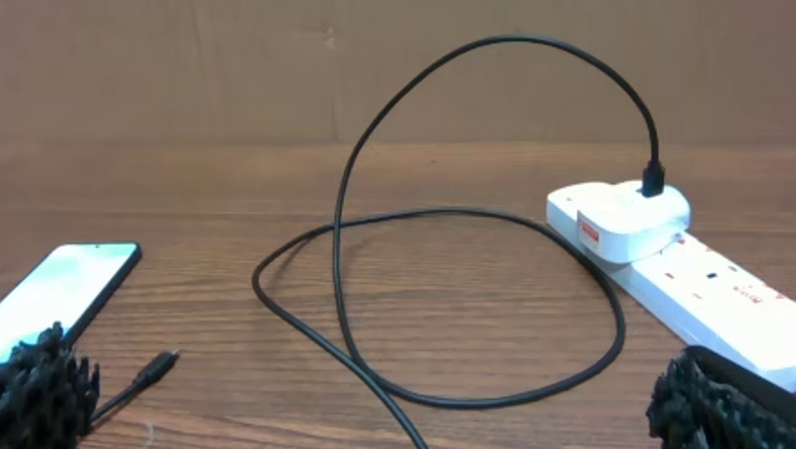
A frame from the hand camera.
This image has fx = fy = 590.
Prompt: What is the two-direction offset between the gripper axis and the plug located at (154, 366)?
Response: Left by 143 mm, then down by 191 mm

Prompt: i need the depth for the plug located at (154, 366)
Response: Approx. 356 mm

